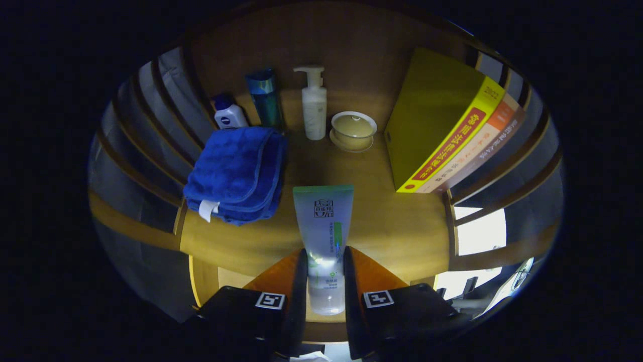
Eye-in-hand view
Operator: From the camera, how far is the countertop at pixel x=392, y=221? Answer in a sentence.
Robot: By my estimate, the countertop at pixel x=392, y=221 is 27.4 cm from the camera.
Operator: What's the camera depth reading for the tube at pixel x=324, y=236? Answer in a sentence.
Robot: Measured from the camera, the tube at pixel x=324, y=236 is 12.4 cm away.
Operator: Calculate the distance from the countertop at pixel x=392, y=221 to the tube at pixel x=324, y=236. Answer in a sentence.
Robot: The segment joining the countertop at pixel x=392, y=221 and the tube at pixel x=324, y=236 has a length of 19.4 cm.
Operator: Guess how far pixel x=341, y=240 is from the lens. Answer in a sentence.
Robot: The range from the camera to pixel x=341, y=240 is 12.4 cm.
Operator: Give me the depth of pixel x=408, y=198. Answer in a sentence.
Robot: The distance between the lens and pixel x=408, y=198 is 29.4 cm.
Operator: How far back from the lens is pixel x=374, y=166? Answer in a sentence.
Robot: The depth of pixel x=374, y=166 is 32.7 cm.
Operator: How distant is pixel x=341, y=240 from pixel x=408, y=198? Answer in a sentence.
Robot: A straight line from pixel x=408, y=198 to pixel x=341, y=240 would be 22.7 cm long.
